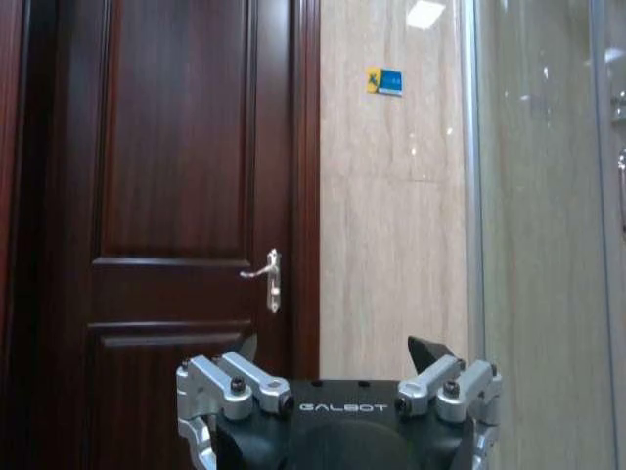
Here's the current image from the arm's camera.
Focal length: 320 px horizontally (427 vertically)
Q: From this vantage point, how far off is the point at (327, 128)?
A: 37 inches.
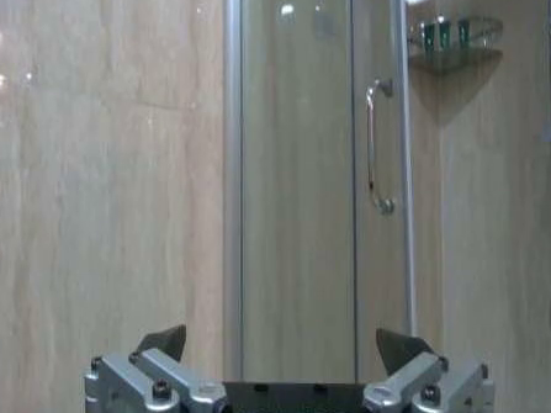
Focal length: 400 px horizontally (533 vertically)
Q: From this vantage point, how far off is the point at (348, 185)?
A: 26 inches.
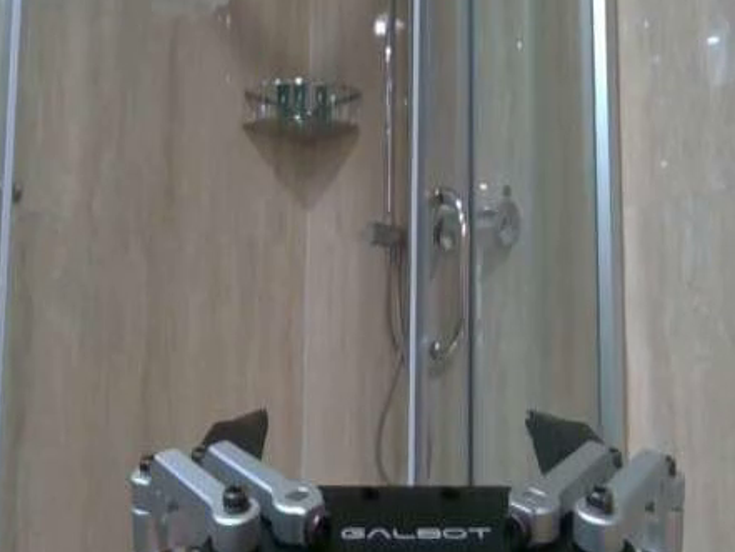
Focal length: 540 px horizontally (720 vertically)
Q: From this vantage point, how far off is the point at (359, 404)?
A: 52 inches.
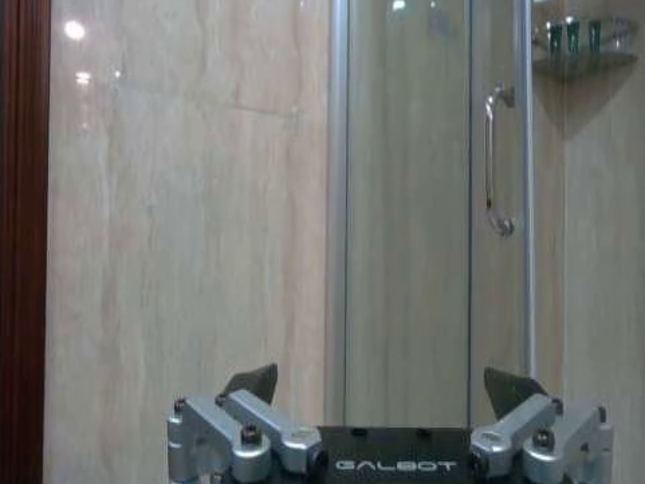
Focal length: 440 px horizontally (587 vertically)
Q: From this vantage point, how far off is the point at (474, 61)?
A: 24 inches.
